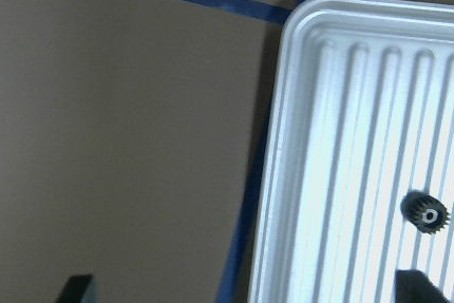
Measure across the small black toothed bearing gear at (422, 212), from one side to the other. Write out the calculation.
Physical span ≈ 2.2 cm
Edge pixels: (412, 224), (436, 198)
Span in the image = √((436 − 412)² + (224 − 198)²) = 35 px
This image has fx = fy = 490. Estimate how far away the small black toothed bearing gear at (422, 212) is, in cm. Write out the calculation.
Distance = focal length × physical span / span in the image = 490 × 2.2 / 35 = 30.8 cm
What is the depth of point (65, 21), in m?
0.292
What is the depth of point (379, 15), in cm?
29.1
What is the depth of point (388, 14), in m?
0.291
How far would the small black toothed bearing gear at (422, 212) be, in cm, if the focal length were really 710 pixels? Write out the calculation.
Distance = focal length × physical span / span in the image = 710 × 2.2 / 35 = 44.6 cm
